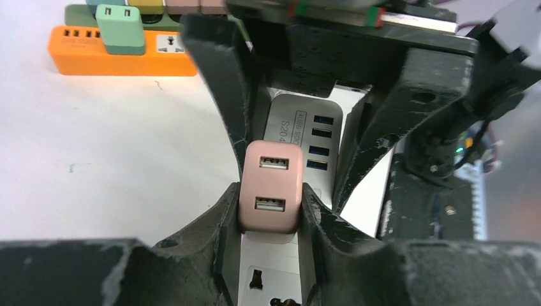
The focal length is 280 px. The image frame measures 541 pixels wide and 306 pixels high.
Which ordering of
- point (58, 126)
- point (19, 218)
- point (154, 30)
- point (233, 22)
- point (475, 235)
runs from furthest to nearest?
point (154, 30), point (475, 235), point (58, 126), point (19, 218), point (233, 22)

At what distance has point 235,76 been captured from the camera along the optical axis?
11.0 centimetres

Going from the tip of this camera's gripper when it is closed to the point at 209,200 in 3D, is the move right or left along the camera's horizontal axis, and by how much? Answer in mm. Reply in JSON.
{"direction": "left", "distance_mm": 64}

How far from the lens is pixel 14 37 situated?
329 mm

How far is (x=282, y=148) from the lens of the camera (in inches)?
4.68

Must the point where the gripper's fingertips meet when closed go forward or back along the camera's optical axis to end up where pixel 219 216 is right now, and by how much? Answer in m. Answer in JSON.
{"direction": "back", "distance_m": 0.053}

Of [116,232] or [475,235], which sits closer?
[116,232]

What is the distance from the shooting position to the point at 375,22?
88 millimetres

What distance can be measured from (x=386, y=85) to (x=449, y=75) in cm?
2.3

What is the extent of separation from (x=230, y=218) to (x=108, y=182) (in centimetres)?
22.2

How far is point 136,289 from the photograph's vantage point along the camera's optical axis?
32 millimetres

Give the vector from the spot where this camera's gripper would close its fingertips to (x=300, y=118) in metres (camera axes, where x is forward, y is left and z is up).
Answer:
(0.027, -0.018, 0.041)

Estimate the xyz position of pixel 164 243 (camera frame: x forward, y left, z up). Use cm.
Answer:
(7.4, 2.9, -2.4)

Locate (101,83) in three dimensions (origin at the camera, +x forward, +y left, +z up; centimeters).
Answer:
(32.2, 20.5, 8.3)

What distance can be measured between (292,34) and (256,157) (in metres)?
0.050

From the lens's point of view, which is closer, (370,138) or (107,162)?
(370,138)

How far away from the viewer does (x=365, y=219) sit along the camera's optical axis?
308 millimetres

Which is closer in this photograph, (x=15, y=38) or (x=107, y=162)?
(x=107, y=162)

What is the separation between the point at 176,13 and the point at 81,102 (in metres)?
0.169

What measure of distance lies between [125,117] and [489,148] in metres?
0.502

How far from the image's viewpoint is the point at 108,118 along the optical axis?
0.300 meters

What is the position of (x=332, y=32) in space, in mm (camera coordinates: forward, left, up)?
(91, -19, 40)

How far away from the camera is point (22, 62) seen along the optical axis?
31.3cm

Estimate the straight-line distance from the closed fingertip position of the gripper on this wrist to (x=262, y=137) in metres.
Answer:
0.036

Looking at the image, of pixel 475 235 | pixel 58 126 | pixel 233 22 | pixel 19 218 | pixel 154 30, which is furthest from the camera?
pixel 154 30

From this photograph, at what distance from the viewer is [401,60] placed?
0.092 meters

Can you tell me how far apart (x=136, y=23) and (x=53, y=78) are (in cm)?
12.2
